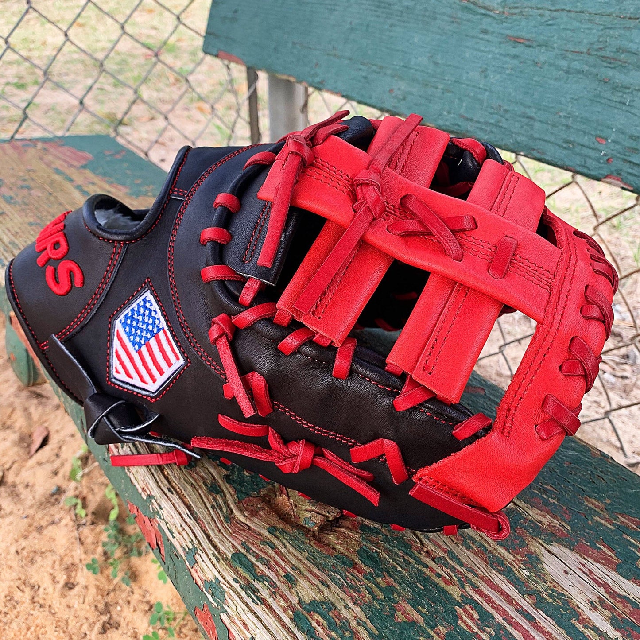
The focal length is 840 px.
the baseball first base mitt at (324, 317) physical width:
195mm
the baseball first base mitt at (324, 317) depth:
399mm
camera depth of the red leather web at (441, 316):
400mm
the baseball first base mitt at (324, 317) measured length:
301mm
